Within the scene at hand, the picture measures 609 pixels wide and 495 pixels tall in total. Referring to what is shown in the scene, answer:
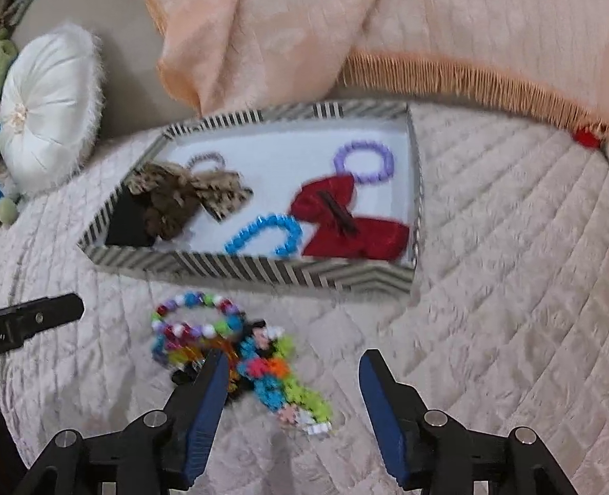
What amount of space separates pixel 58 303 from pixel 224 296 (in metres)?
0.128

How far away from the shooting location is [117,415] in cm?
18.1

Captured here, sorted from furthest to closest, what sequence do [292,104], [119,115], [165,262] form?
[119,115]
[292,104]
[165,262]

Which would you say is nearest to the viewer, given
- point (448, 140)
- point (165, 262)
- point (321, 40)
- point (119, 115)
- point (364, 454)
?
point (364, 454)

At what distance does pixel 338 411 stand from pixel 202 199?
24.1 cm

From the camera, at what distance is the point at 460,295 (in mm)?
204

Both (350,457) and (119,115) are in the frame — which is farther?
(119,115)

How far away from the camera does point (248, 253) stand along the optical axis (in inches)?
10.32

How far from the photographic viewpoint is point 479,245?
22.7 centimetres

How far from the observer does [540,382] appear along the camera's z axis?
148mm

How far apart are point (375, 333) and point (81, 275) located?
1.055 feet

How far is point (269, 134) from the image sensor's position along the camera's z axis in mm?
388

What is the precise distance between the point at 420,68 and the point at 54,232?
58.1 cm

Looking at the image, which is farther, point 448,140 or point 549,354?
point 448,140

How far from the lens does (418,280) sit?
0.717 ft

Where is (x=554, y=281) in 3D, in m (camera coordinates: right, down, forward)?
(0.197, 0.021, 0.191)

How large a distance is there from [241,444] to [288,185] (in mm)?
235

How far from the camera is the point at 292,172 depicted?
0.325 meters

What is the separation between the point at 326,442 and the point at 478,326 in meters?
0.124

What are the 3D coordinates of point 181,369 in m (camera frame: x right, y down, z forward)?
(-0.088, 0.086, 0.202)

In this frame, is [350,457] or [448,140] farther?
[448,140]

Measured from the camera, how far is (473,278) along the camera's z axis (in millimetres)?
209

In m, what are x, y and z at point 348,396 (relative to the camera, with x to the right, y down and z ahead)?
(0.027, 0.088, 0.174)
